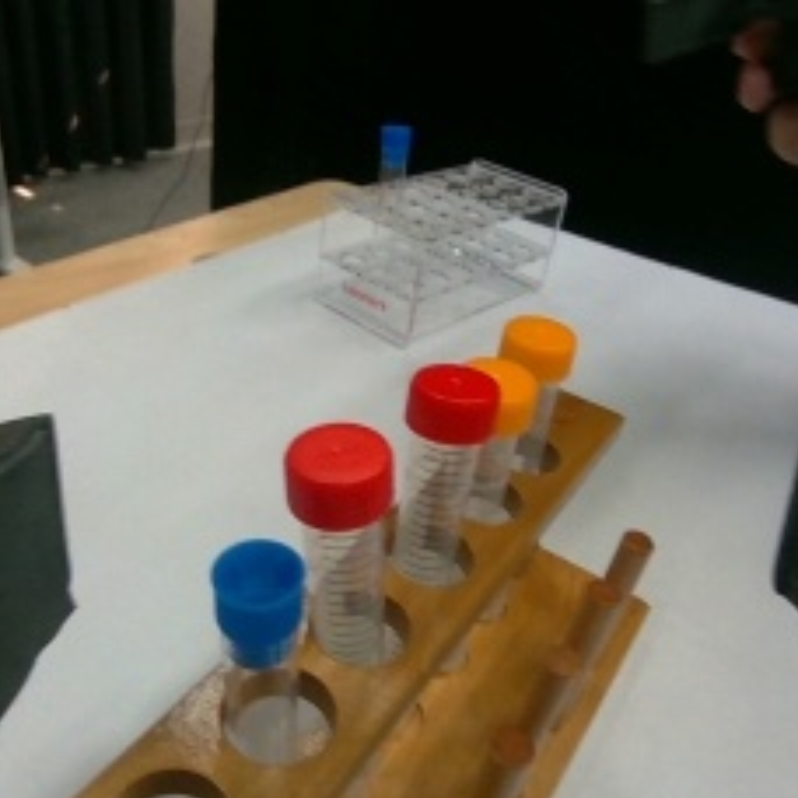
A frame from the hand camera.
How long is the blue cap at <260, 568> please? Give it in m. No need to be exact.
around 0.02 metres
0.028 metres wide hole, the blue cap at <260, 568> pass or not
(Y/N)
Y
